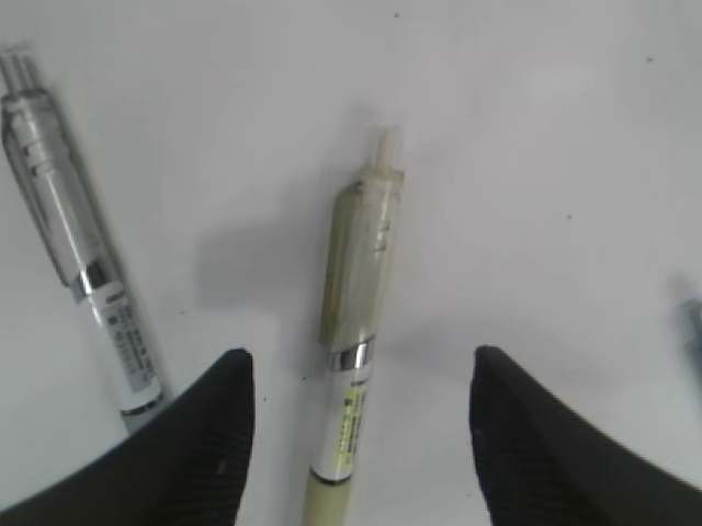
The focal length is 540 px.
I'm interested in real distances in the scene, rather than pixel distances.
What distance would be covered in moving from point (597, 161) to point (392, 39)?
0.187 ft

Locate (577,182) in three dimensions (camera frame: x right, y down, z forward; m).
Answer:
(0.055, -0.015, 0.132)

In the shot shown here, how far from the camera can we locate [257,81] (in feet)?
0.432

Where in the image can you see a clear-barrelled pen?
(78, 252)

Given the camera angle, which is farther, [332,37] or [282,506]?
[282,506]

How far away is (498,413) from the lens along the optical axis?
0.100 meters

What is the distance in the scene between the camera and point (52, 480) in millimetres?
164

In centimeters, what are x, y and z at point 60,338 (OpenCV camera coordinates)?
(-8.1, 2.6, 15.2)

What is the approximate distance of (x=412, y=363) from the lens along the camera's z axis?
0.479ft

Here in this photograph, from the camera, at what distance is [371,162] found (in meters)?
0.134

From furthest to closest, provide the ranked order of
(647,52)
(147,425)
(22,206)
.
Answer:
(22,206) → (647,52) → (147,425)

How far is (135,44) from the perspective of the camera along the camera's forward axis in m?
0.132

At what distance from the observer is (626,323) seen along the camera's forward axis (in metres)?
0.139

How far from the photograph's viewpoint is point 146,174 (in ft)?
0.457

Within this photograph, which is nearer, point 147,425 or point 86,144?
point 147,425

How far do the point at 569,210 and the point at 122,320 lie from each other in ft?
0.385

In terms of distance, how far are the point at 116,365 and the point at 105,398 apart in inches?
0.79

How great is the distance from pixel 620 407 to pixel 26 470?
0.172m
